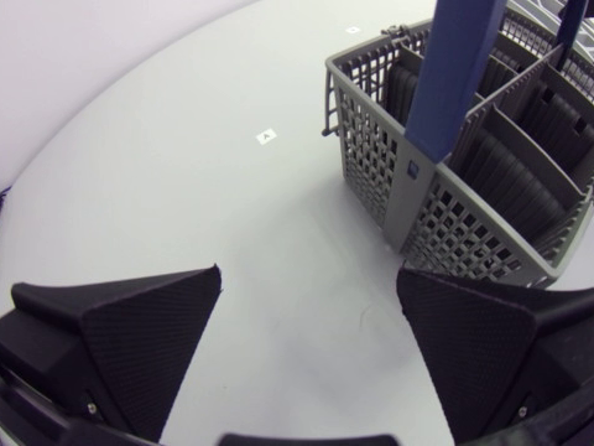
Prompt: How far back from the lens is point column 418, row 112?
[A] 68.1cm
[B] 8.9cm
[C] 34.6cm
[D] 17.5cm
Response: B

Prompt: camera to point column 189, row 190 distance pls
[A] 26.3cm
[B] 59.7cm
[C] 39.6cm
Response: A

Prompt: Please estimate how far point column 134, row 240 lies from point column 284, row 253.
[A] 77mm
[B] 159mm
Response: B

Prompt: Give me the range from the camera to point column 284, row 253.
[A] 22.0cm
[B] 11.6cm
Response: A

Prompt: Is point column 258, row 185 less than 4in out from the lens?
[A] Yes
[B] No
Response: B

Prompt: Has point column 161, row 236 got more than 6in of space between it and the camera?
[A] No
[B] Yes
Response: B

